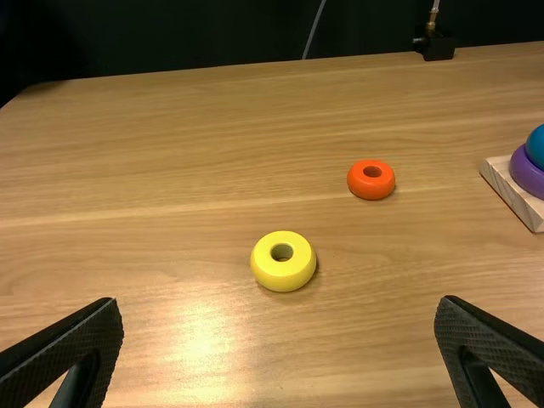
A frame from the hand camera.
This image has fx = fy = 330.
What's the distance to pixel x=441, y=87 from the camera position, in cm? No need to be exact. Somewhere near 46 cm.
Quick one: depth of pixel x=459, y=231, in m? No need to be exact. 0.27 m, roughly.
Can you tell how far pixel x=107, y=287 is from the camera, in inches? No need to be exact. Looks like 10 in.
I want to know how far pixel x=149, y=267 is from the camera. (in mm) About 264 mm.
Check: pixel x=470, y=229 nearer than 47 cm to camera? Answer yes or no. Yes
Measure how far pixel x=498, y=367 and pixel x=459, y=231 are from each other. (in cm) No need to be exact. About 24 cm, straight-line.
